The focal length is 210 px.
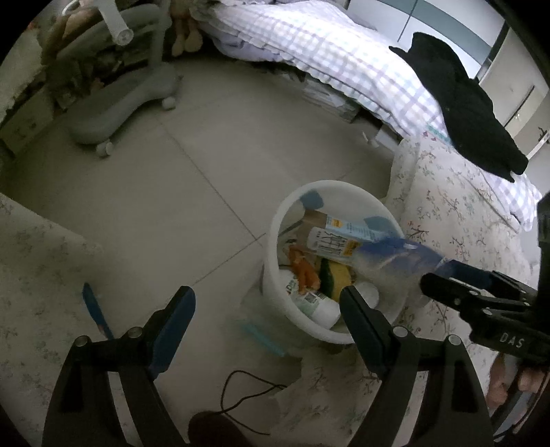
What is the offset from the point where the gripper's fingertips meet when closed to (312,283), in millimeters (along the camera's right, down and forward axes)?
(51, 24, 107)

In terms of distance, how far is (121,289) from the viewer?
0.408 metres

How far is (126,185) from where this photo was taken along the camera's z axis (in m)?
0.514

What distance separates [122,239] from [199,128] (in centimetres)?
44.2

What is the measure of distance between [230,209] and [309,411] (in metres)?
0.469

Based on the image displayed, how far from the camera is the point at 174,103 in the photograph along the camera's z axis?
658 millimetres

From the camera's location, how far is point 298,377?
0.390 m

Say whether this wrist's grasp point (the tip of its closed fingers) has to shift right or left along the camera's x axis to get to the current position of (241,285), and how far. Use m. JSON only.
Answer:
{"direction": "left", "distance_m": 0.061}

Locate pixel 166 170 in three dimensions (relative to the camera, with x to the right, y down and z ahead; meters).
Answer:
(-0.302, -0.183, 0.553)

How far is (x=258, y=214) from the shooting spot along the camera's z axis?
1.775 feet

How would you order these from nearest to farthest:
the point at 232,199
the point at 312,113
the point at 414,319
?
the point at 414,319, the point at 232,199, the point at 312,113

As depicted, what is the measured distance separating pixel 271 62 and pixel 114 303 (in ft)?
3.921

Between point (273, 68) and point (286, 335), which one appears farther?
point (273, 68)

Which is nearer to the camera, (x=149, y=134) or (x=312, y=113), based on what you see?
(x=149, y=134)

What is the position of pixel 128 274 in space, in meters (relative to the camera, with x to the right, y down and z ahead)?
(-0.342, 0.103, 0.426)

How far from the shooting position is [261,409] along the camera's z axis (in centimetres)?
34.6

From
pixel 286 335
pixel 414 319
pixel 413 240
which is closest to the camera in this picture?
pixel 414 319

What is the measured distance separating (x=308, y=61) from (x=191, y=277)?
71.4 centimetres

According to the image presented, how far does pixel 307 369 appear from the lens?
26.8cm

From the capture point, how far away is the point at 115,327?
1.204ft

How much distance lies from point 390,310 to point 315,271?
0.103m

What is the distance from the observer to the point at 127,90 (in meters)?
0.556

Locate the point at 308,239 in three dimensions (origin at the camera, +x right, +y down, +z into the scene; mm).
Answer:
(46, 9, 248)

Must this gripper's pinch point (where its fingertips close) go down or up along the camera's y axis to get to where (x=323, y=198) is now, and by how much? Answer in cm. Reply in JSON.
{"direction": "up", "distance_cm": 7.6}

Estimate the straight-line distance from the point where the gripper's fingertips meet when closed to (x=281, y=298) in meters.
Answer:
0.048

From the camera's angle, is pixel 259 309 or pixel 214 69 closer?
pixel 259 309

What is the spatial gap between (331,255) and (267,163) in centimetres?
44.4
